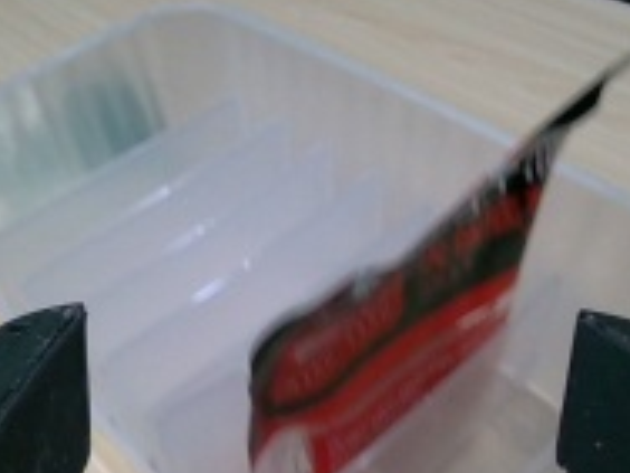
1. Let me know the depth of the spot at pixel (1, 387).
0.07m
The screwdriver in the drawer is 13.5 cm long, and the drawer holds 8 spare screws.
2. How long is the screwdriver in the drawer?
The screwdriver is 13.5 cm long.
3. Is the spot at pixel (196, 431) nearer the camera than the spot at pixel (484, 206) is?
no
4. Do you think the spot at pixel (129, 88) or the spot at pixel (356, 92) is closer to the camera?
the spot at pixel (356, 92)
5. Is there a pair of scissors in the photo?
No, there are no scissors.
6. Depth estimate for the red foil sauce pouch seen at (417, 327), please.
0.19m
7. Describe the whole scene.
A clear plastic tub with several upright see-through dividers sits on a light wood-grain surface. A red and black packet stands at an angle in the tub, and something greenish is blurred at the far left. Two dark gripper fingers show at the left and right edges of the view.
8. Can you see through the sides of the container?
Yes, they are see-through.
